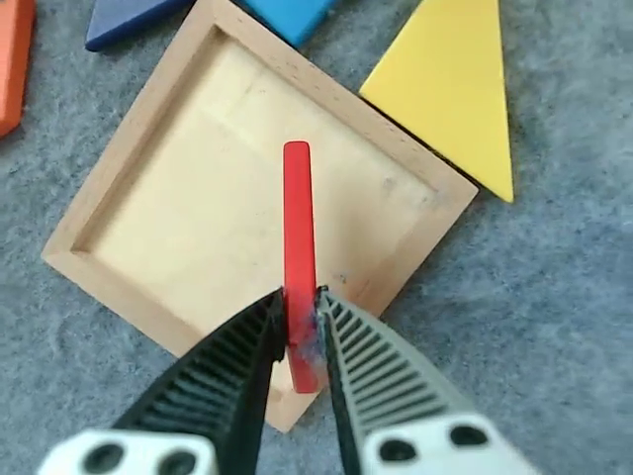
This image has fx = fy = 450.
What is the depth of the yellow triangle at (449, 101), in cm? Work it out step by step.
Physical span ~ 4.3 cm
Edges: (378, 107), (505, 97)
Apparent span = sqrt((505 - 378)**2 + (107 - 97)**2) = 127 px
Depth = focal length * physical span / apparent span = 450 * 4.3 / 127 = 15.2 cm
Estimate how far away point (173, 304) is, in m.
0.178
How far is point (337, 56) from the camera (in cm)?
16.4
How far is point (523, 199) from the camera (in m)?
0.164
